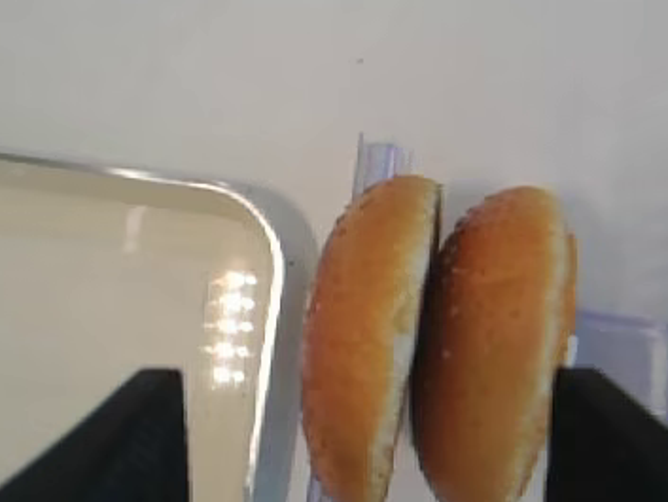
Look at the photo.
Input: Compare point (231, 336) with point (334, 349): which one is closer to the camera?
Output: Point (334, 349).
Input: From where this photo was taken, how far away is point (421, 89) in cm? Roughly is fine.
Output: 32 centimetres.
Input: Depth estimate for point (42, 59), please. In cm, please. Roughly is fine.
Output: 34 centimetres.
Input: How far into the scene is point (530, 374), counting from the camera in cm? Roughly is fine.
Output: 22 centimetres.
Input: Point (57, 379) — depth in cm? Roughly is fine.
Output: 34 centimetres.
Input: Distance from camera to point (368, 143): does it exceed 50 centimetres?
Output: No.
